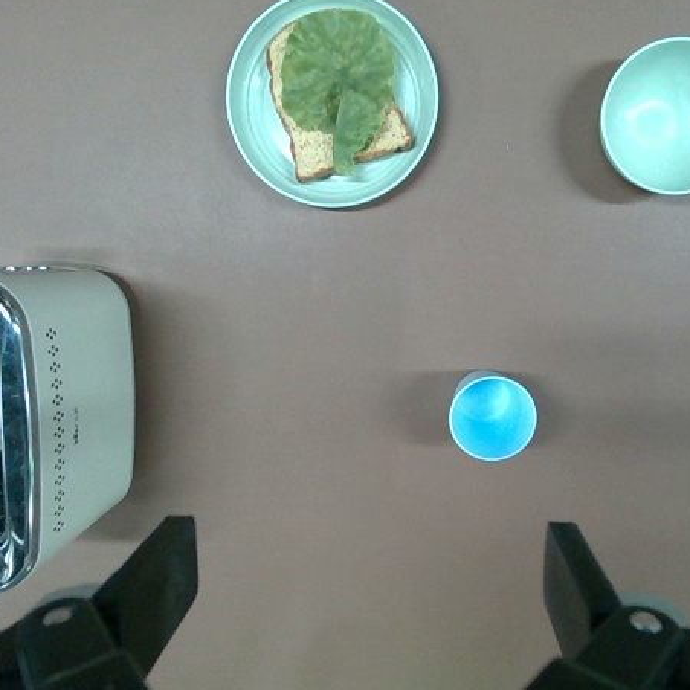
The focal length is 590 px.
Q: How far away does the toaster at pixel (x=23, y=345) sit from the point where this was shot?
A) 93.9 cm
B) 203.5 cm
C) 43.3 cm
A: C) 43.3 cm
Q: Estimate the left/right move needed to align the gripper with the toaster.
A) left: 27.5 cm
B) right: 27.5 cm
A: A) left: 27.5 cm
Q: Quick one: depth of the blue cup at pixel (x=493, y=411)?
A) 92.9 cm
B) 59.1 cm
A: B) 59.1 cm
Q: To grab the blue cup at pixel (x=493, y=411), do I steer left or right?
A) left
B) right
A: B) right
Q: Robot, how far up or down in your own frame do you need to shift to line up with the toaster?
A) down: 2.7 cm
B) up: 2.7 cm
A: B) up: 2.7 cm
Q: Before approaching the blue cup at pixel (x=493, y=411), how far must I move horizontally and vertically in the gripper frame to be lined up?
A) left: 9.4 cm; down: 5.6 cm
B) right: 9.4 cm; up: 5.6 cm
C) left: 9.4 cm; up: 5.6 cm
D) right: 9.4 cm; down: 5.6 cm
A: D) right: 9.4 cm; down: 5.6 cm
